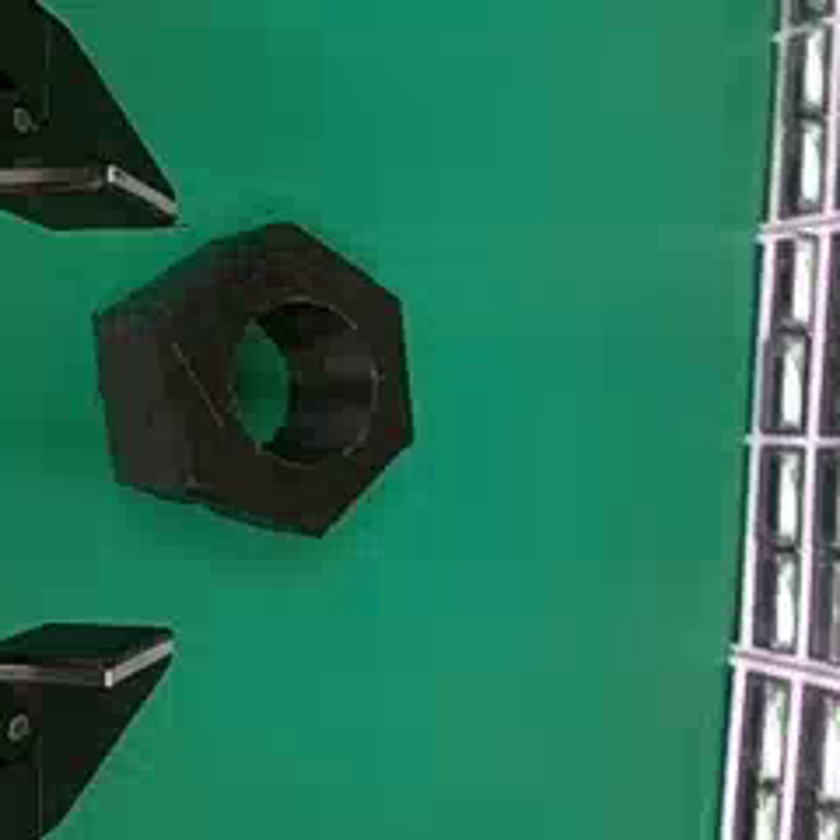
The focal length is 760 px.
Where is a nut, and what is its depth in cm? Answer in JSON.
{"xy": [173, 397], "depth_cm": 20.4}
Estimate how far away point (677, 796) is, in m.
0.509
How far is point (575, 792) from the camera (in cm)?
41.8
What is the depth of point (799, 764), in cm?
52.5
